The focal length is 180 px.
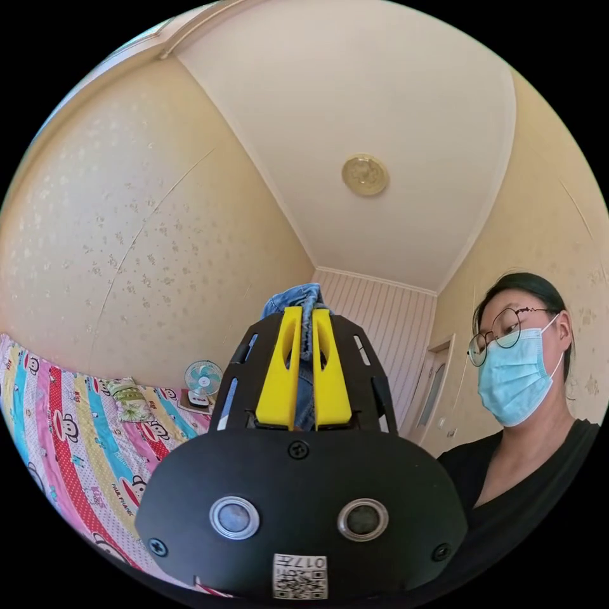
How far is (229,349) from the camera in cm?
189.5

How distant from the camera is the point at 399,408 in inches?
77.17
